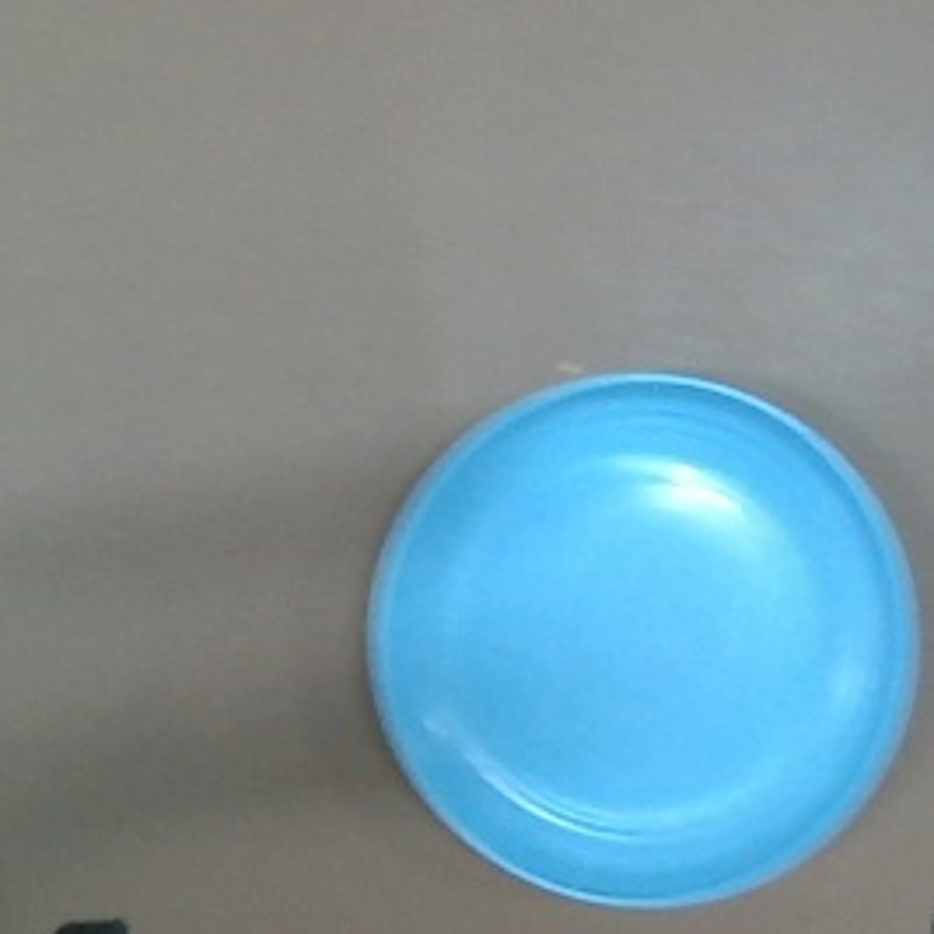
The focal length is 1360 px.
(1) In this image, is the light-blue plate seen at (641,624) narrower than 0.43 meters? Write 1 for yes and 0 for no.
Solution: 1
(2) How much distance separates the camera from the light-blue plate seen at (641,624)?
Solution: 51.3 centimeters, roughly.
